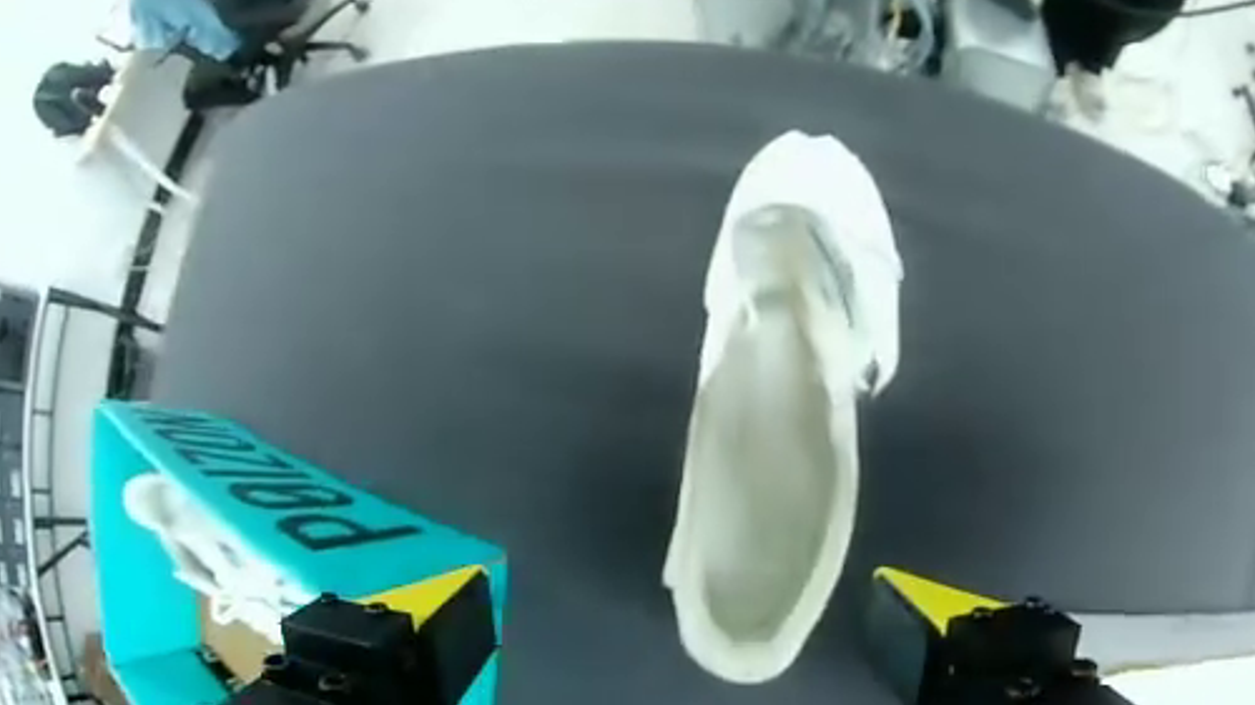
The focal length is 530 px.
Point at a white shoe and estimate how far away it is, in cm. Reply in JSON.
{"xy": [786, 392], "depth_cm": 21.1}
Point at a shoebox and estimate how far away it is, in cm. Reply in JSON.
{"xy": [257, 543], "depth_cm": 18.5}
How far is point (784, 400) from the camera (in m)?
0.211
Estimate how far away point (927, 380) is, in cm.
29.4
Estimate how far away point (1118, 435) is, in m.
0.266
